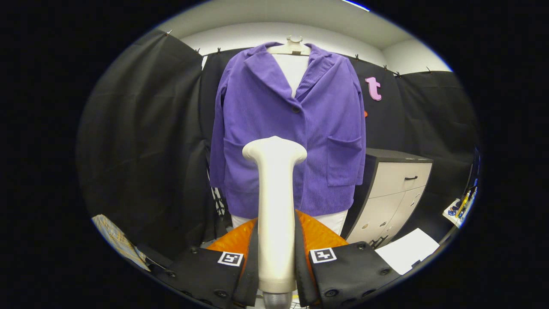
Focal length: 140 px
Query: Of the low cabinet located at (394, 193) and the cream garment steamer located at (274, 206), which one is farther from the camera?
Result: The low cabinet, by depth.
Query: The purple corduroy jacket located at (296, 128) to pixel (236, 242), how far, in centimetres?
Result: 28.7 cm or so.
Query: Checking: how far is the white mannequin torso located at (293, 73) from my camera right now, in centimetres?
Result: About 31.9 cm.
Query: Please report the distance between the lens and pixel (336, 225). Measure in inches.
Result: The depth is 14.3 in.
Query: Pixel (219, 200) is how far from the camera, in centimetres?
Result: I'd estimate 105.9 cm.
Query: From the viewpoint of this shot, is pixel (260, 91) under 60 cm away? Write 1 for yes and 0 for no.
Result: 1
